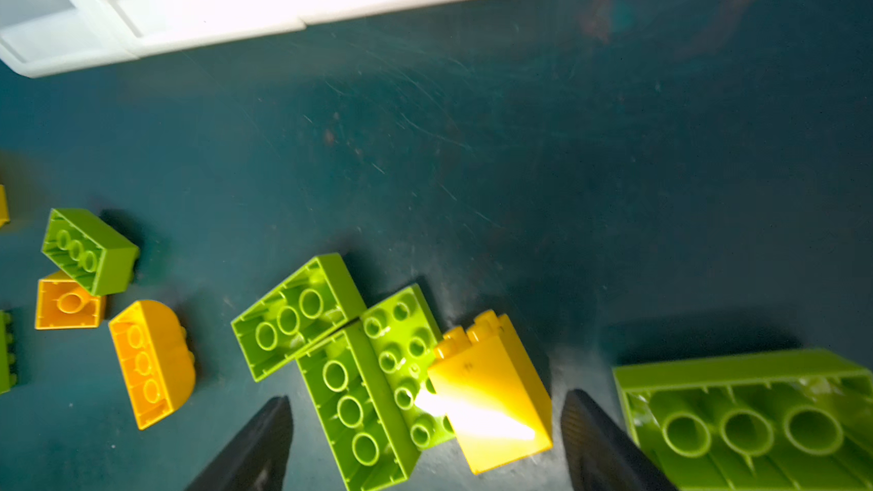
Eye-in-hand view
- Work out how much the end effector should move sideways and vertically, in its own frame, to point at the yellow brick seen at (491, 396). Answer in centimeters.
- right: 3.0 cm, then down: 2.3 cm
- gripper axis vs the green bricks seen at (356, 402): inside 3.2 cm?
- no
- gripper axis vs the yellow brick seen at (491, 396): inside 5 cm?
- yes
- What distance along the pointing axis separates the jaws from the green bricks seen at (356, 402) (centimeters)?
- 4.2 cm
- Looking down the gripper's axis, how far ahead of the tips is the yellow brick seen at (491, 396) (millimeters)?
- 22 mm
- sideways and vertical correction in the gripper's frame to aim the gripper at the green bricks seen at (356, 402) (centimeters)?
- left: 2.4 cm, then down: 5.2 cm
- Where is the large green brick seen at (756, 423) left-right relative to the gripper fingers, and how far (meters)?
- right: 0.110 m
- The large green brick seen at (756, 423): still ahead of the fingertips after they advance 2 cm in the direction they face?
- no
